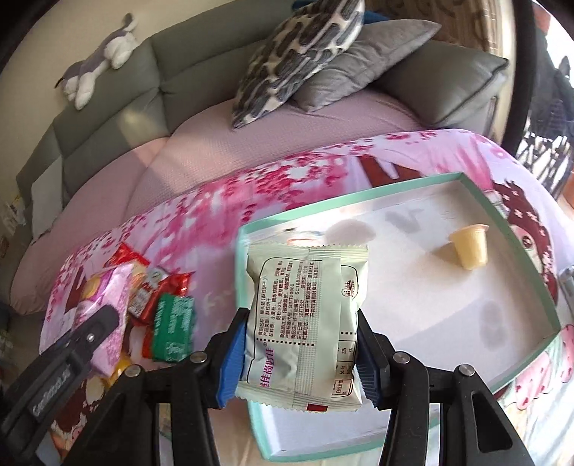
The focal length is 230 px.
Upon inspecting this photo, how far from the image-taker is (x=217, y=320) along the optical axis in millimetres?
222

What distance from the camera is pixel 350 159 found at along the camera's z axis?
12.82 inches

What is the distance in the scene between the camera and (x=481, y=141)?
30.4 cm

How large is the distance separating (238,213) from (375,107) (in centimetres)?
37.0

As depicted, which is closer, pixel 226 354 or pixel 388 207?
pixel 226 354

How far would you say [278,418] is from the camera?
14.7cm

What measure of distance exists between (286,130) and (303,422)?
1.506 ft

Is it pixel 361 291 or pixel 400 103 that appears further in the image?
pixel 400 103

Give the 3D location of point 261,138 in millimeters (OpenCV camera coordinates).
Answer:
(-52, -188, 435)

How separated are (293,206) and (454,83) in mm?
433

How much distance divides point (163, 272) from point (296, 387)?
0.711ft

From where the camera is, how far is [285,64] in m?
0.38

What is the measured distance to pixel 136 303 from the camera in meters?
0.22

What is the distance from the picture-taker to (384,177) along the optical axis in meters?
0.29

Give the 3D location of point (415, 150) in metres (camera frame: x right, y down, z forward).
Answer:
(0.200, -0.135, 0.311)

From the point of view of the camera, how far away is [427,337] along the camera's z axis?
15.8 centimetres

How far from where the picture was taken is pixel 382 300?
0.627 feet

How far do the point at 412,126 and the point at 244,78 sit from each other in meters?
0.39

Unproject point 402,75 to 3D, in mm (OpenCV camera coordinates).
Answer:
(259, -373, 396)

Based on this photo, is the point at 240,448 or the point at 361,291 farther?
the point at 240,448

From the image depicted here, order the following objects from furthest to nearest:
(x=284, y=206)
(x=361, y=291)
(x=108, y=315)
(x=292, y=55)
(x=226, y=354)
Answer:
(x=292, y=55) → (x=284, y=206) → (x=108, y=315) → (x=361, y=291) → (x=226, y=354)

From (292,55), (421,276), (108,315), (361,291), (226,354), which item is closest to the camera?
(226,354)

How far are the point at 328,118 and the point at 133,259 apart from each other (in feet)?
1.42
